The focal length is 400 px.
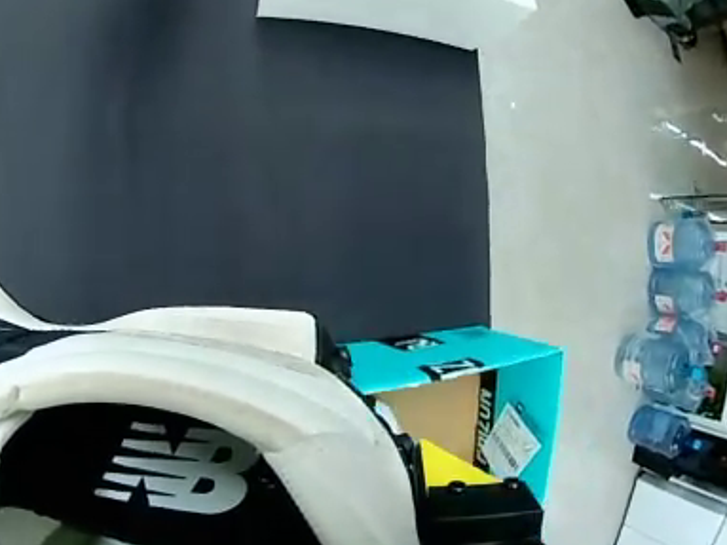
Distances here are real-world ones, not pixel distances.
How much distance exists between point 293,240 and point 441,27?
1.074 feet

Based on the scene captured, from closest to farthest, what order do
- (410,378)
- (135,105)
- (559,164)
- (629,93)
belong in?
(410,378) < (135,105) < (559,164) < (629,93)

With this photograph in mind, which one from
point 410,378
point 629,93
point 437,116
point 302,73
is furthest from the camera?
point 629,93

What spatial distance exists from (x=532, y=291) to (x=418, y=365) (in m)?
1.36

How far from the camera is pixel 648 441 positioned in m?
1.82

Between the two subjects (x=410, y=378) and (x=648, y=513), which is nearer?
(x=410, y=378)

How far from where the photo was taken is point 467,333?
18.93 inches

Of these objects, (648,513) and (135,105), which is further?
(648,513)

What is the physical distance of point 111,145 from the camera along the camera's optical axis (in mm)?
353

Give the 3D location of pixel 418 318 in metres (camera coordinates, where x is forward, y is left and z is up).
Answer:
(0.489, -0.068, -0.056)

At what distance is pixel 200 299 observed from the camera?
0.40 meters

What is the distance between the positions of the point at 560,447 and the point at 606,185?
1.36 metres

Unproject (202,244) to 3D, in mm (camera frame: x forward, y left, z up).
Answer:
(397, 170, 31)

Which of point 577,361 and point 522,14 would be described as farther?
point 577,361

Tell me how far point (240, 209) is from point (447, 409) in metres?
0.36

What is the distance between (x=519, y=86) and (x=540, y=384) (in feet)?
5.02

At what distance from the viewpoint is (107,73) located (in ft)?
1.12

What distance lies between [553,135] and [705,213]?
1.54 meters

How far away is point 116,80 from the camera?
348 millimetres

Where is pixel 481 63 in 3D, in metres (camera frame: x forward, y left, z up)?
(1.449, -0.470, 0.878)

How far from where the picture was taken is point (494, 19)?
402 millimetres

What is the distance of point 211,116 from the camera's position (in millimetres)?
392

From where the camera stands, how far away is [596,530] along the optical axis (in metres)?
1.94
